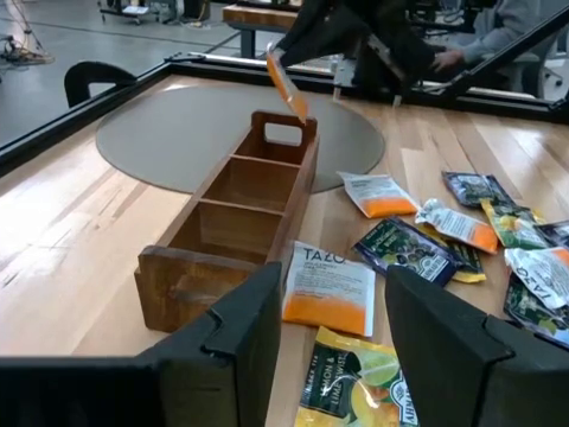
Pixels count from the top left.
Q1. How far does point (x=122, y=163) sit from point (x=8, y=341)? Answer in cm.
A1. 24.1

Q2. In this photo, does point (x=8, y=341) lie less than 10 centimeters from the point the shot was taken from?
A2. No.

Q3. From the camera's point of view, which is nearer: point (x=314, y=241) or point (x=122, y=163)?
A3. point (x=314, y=241)

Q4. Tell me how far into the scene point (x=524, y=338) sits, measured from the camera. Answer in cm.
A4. 6.2

